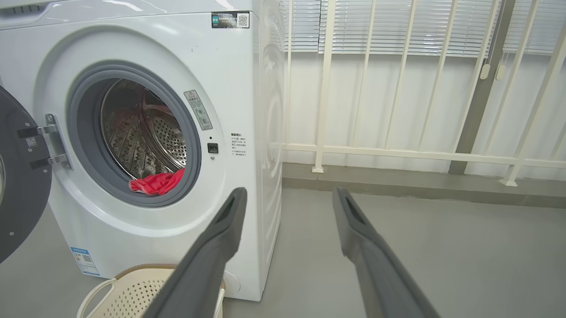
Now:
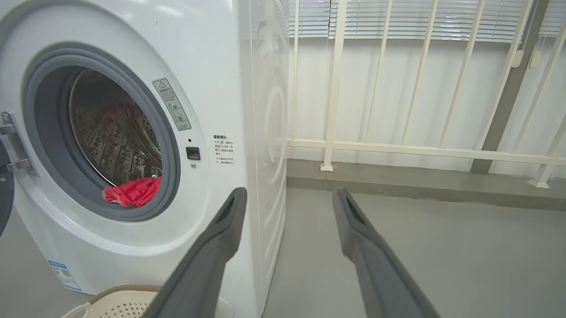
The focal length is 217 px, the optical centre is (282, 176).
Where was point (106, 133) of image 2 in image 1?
[123, 135]
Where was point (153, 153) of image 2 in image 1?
[162, 154]
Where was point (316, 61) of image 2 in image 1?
[308, 73]
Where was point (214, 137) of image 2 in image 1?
[231, 134]
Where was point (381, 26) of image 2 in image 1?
[364, 43]
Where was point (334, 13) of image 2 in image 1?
[323, 30]
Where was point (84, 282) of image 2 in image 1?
[103, 266]
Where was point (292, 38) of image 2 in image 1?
[286, 52]
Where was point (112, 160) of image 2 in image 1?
[128, 159]
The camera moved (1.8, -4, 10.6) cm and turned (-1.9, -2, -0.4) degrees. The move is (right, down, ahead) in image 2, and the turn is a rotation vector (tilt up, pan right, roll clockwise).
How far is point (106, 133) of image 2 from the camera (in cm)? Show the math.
Match in image 1: (123, 135)
Lens distortion: small
Corrected for the turn = (123, 135) rotated by (1.9, 2, 0.4) degrees = (134, 128)
Shift in x = 134 − 106 = 28 px
Pixels from centre = 134 − 282 = -148 px
Depth = (focal length × move right − pixels from centre × move ahead) / shift = (217 × 1.8 − (-148) × 10.6) / 28 = (390.6 − (-1568.8)) / 28 = 1959.4 / 28 = 70.0 cm
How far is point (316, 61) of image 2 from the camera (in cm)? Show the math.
Match in image 1: (308, 73)
Lens distortion: small
Corrected for the turn = (308, 73) rotated by (1.9, 2, 0.4) degrees = (317, 64)
Shift in y = 64 − 61 = 3 px, too small to triangulate
Depth by eye ≈ 122.2 cm
